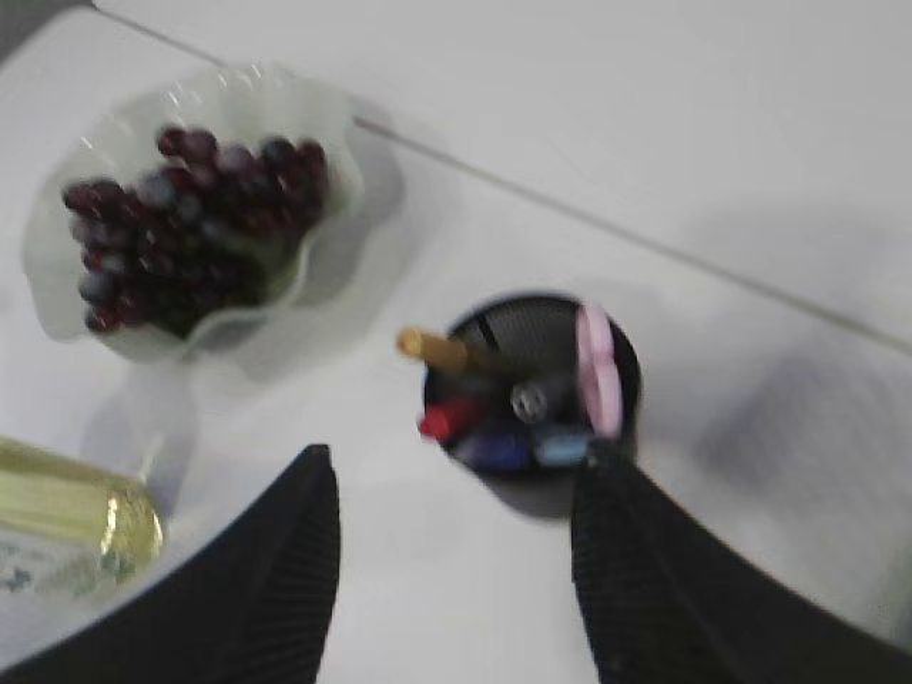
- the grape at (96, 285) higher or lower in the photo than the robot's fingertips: Higher.
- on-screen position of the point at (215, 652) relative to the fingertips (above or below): Below.
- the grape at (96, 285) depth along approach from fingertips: 0.248 m.
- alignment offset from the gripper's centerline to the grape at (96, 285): 0.182 m left, 0.066 m down.
